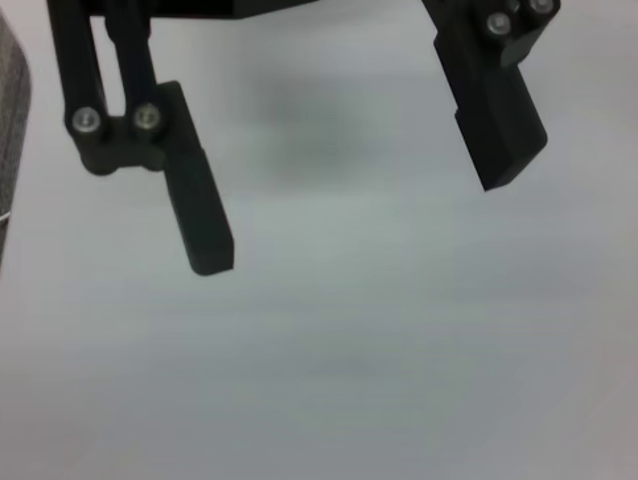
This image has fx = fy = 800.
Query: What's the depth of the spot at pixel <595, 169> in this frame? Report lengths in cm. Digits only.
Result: 23.6
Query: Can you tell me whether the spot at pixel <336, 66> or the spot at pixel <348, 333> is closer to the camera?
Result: spot at pixel <348, 333>
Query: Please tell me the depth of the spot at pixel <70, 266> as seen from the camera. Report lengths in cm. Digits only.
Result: 24.5
